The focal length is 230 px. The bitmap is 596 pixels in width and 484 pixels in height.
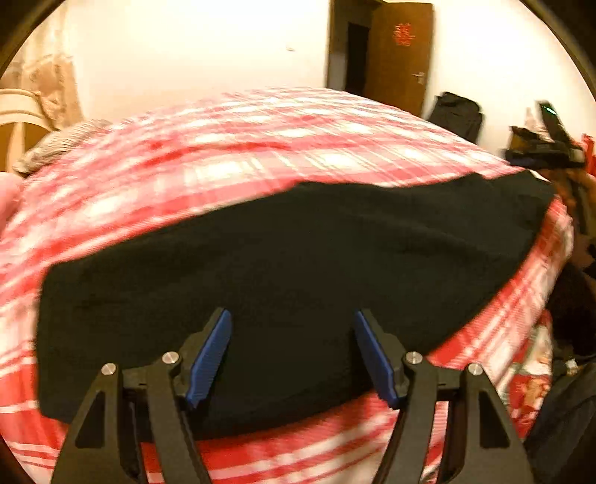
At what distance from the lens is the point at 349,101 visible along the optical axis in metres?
0.843

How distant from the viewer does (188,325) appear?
109mm

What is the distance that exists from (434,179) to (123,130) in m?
0.936

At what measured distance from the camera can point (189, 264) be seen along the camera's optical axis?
0.139m

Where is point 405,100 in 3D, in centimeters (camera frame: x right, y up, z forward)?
(138.3, 184.9, 203.1)

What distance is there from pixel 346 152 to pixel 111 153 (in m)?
0.515

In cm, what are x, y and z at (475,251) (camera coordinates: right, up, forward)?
(16.9, 0.3, 15.8)

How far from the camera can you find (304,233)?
0.160 m

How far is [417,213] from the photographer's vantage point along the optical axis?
0.619 ft

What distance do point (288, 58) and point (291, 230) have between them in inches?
100.09

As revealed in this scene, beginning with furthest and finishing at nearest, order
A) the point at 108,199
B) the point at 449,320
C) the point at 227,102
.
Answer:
1. the point at 227,102
2. the point at 108,199
3. the point at 449,320

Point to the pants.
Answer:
(284, 267)

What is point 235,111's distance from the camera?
58.5 cm

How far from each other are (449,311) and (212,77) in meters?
2.363

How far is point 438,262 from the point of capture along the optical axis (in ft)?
0.497

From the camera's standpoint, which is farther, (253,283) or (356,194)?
(356,194)

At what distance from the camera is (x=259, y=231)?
6.30 inches

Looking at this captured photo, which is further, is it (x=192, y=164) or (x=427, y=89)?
(x=427, y=89)
